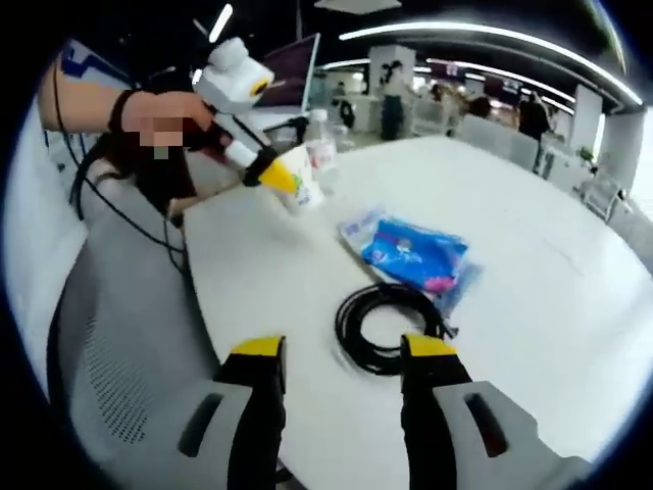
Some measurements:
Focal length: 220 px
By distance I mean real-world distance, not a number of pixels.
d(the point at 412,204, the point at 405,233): 16 centimetres.
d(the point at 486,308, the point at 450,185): 36 centimetres.
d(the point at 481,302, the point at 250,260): 33 centimetres.
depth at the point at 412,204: 42 centimetres.
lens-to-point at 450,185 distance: 49 centimetres.
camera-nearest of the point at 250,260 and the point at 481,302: The point at 481,302.
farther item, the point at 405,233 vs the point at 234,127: The point at 405,233.
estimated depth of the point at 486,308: 22 centimetres.
